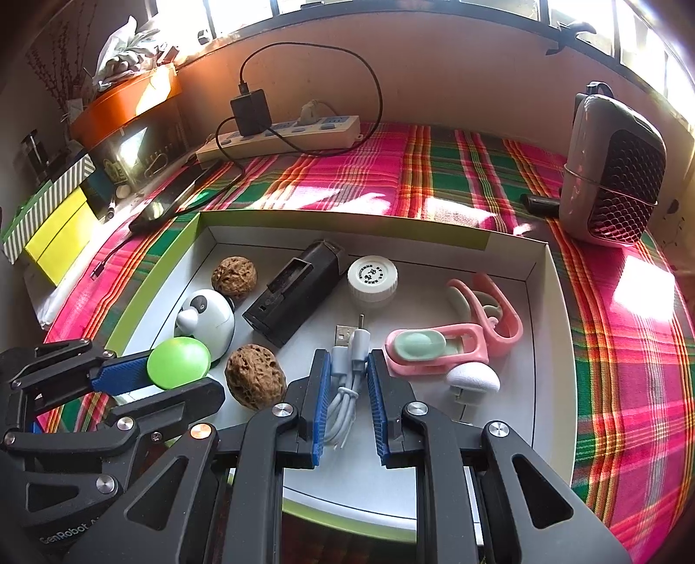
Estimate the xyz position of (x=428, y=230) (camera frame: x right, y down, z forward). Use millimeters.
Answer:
(46, -34, 142)

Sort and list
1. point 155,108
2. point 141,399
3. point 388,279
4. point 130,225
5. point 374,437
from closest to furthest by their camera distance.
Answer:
1. point 141,399
2. point 374,437
3. point 388,279
4. point 130,225
5. point 155,108

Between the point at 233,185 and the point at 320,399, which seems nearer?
the point at 320,399

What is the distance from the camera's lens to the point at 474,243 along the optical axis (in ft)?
0.46

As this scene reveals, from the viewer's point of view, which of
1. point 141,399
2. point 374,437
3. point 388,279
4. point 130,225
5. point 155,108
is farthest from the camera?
point 155,108

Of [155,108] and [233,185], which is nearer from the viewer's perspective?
[233,185]

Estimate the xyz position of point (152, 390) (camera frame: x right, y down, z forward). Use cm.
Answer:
(-12.1, 6.2, 12.6)

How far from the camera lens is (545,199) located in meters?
0.19

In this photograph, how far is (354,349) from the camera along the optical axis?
0.12 metres

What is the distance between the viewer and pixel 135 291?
0.19 metres

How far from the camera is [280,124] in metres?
0.34

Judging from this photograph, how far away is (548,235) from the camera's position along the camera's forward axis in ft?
0.57

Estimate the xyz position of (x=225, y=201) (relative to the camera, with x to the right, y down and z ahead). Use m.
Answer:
(-0.127, -0.094, 0.251)

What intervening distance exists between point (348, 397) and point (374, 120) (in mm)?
413

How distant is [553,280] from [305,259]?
137 mm

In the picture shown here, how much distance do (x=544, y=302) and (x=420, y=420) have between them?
10.2 cm

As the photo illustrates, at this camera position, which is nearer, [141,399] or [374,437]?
[141,399]

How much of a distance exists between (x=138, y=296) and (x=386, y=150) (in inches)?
11.61

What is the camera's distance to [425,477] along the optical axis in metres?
0.05

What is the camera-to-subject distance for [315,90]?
0.35 metres

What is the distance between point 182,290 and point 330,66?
38.7 centimetres

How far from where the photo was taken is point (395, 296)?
0.15m

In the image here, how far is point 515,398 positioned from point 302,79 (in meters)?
0.49
